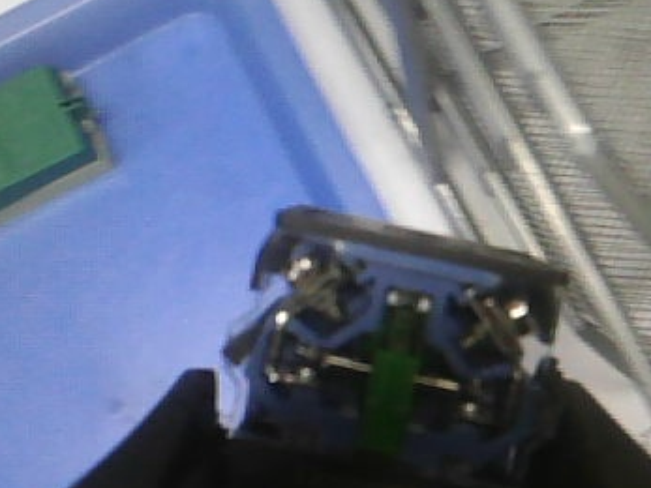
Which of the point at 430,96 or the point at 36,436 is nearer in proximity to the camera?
the point at 430,96

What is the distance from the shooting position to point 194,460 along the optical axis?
0.100 m

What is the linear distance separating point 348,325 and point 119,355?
29.1cm

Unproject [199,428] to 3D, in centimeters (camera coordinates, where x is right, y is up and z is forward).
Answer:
(-1.4, -2.1, 10.6)

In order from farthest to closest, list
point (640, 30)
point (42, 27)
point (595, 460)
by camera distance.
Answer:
1. point (42, 27)
2. point (640, 30)
3. point (595, 460)

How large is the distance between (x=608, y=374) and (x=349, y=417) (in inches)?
11.39

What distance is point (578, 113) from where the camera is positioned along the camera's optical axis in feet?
0.672

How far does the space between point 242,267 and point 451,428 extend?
0.283 metres

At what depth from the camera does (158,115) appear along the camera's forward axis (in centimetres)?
39.9

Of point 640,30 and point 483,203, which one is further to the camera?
point 483,203

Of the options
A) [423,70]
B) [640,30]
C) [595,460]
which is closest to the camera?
[595,460]

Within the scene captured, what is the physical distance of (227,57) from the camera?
0.401 m

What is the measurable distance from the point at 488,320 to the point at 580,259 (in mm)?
161

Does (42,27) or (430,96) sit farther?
(42,27)

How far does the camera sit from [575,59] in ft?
0.772

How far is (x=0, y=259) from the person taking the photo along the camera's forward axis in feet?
1.296

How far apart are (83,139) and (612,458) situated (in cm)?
31.0

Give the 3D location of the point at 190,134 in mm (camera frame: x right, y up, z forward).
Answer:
(-57, 47, 397)

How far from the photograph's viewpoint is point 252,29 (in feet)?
1.232

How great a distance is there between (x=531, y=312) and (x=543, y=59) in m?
0.110

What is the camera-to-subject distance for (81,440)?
0.379 m

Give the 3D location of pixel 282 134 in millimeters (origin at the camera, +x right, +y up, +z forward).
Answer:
(-18, 46, 386)

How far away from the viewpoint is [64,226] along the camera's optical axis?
0.395 m
